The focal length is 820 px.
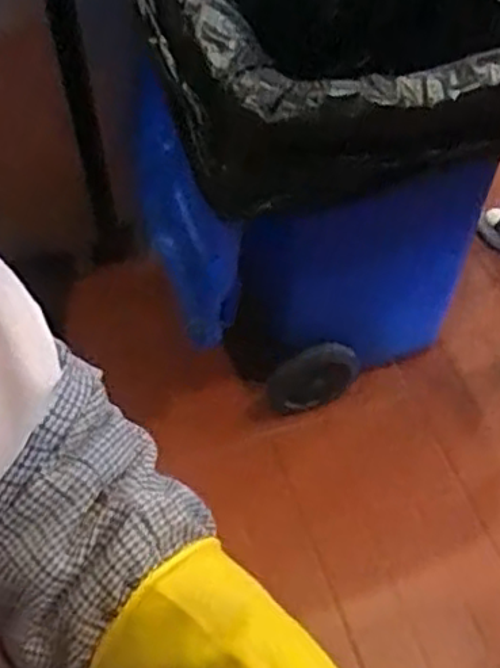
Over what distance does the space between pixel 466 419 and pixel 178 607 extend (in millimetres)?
1230

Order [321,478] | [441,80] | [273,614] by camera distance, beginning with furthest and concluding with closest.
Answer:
[321,478]
[441,80]
[273,614]

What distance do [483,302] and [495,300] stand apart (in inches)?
1.07

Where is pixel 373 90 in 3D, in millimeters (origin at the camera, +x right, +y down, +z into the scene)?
(158, -311, 1026)

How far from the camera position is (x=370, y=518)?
1405 mm

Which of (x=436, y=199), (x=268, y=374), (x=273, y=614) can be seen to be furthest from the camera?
(x=268, y=374)

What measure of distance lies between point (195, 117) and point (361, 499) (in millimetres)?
719

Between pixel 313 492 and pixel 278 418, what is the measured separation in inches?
6.93

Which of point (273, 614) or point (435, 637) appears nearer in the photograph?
point (273, 614)

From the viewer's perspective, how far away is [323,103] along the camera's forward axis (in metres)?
0.983

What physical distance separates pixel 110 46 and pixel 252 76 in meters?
0.438

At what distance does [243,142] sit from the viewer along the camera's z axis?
102.2cm

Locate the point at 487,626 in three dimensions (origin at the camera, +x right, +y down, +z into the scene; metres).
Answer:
(0.361, 0.444, 1.247)

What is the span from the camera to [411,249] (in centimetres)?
135.5

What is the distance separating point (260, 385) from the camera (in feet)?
5.320

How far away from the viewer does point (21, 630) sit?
14.26 inches

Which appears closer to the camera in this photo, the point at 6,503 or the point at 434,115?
the point at 6,503

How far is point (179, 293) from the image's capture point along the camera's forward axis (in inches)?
59.83

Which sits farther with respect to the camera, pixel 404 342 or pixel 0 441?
pixel 404 342

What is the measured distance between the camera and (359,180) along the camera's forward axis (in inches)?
45.64

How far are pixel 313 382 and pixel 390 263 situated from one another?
0.309 m

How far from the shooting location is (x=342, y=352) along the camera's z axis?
1533 mm

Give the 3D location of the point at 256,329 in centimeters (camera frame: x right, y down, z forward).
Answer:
(1.4, -0.9, 158.4)
